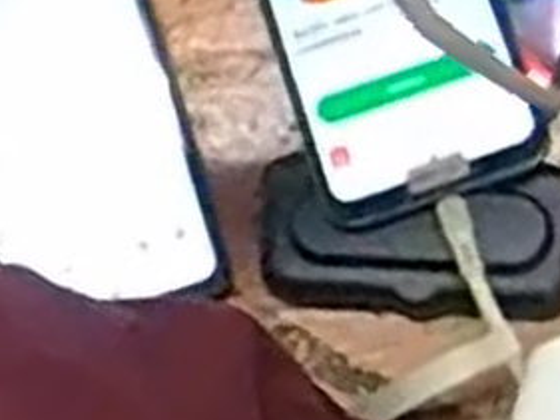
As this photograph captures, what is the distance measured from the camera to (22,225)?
0.55 m

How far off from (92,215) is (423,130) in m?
0.12

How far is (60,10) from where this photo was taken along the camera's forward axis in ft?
1.81

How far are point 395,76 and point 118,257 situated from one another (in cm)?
11.4

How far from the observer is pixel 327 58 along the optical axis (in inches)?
20.29

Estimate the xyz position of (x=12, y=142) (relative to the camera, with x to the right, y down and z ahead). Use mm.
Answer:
(-91, -24, 550)

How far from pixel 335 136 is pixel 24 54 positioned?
11.9 centimetres

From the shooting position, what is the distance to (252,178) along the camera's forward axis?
0.54 meters

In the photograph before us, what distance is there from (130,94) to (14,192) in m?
0.05

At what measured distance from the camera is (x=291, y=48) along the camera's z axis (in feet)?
1.70

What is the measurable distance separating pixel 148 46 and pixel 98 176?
0.05 m

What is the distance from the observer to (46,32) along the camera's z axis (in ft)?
1.81

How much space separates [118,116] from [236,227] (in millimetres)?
56

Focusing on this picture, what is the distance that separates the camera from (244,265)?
0.53m

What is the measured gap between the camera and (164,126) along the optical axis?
541 millimetres

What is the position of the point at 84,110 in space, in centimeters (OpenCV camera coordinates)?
(-6.7, -3.5, 54.7)

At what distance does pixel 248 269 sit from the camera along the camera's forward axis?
0.53 m

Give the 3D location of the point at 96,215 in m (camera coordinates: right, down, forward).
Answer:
(-0.062, 0.002, 0.542)
